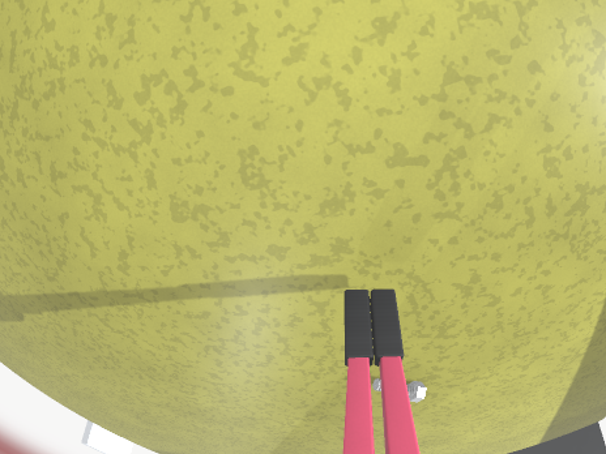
gripper tip distance to the bolt @ (x=413, y=389) = 104 millimetres
the point at (x=451, y=25) forward distance from tips along the approach axis = 12 millimetres
the point at (x=269, y=184) depth along approach from the jaw tips = 11 millimetres
the point at (x=269, y=184) lateral displacement relative to the gripper = Left: 34 millimetres
gripper lateral delta to the point at (x=451, y=25) = Right: 20 millimetres
